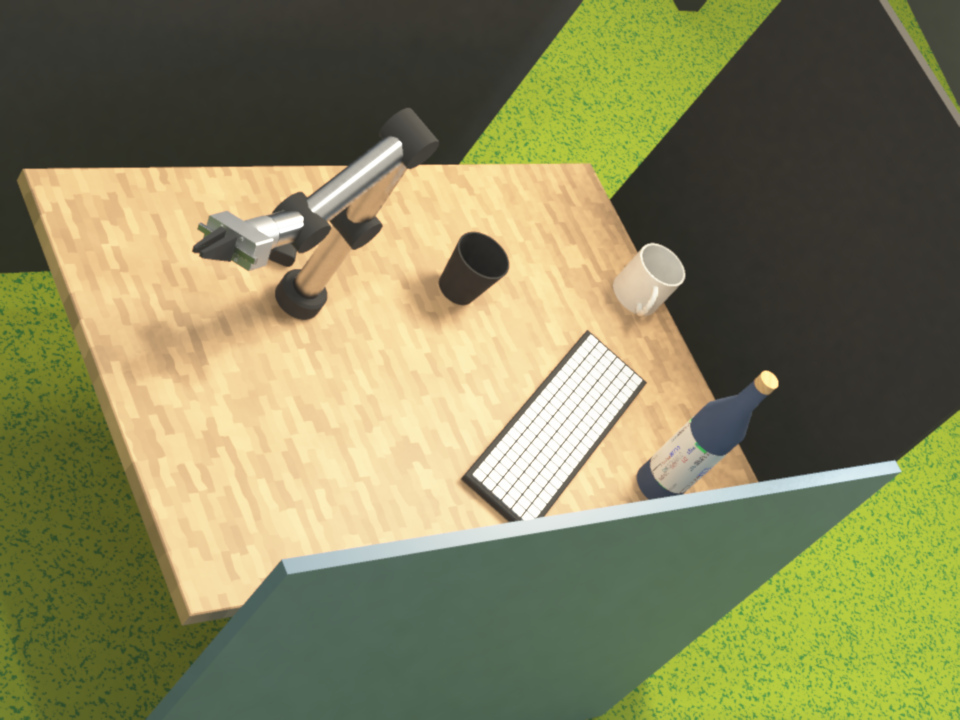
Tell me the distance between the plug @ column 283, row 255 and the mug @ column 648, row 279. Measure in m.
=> 0.65 meters.
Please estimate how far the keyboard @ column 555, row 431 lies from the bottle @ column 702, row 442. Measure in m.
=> 0.23 meters.
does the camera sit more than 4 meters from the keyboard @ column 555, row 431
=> No.
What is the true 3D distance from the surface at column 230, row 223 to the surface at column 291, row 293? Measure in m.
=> 0.39 meters.
